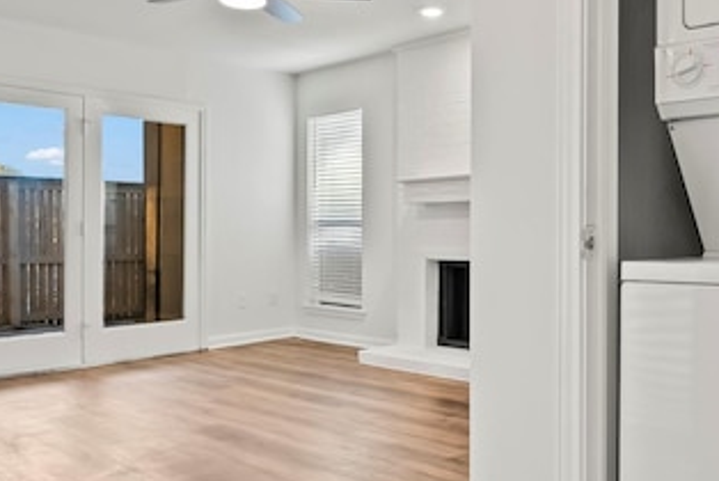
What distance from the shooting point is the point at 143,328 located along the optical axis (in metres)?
6.07

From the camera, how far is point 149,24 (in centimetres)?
532

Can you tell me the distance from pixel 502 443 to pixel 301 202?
5.56 metres

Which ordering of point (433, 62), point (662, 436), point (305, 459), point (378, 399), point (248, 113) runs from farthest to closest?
point (248, 113) → point (433, 62) → point (378, 399) → point (305, 459) → point (662, 436)

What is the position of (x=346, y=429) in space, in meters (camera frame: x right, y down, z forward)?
(-0.04, 0.88, 3.79)

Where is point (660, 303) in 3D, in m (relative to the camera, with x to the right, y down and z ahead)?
(0.51, 0.11, 1.28)

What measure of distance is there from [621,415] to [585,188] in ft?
1.34

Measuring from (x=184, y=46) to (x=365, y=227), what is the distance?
189 cm

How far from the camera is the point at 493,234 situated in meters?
1.51

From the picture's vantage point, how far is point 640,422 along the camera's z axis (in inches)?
51.2

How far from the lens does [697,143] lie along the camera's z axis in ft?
4.47

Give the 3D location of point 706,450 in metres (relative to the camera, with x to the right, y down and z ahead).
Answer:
(0.56, 0.34, 1.21)

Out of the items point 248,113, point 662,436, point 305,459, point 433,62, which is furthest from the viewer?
point 248,113

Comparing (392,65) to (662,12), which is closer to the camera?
(662,12)

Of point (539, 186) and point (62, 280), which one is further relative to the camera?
point (62, 280)

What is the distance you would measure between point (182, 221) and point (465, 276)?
2257 millimetres

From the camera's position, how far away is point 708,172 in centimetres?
138

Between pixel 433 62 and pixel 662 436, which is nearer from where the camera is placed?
pixel 662 436

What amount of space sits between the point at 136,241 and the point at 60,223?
56cm

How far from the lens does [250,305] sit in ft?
22.1

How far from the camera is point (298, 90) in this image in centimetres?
695

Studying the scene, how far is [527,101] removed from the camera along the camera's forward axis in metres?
1.44

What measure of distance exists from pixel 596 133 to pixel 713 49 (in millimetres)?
253
